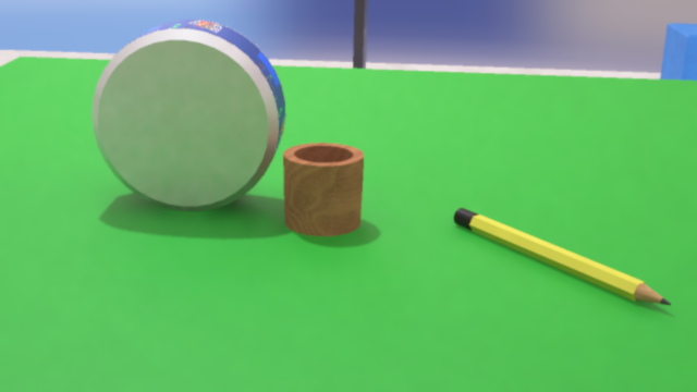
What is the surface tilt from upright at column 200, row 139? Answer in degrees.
~0°.
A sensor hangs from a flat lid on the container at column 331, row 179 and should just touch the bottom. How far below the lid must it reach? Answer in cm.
~2.5 cm.
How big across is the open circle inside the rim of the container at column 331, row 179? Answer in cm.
~2.6 cm.
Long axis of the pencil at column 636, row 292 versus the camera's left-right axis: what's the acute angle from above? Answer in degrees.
~53°.
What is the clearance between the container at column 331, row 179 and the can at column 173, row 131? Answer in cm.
~0.5 cm.
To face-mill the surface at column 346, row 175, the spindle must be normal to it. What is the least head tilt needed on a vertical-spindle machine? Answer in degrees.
~89°.
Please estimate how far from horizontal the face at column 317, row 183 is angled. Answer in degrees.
~89°.
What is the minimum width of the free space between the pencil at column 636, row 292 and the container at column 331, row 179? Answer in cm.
~4.2 cm.
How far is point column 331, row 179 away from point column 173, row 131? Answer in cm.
~7.6 cm.
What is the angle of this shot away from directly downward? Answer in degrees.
~71°.
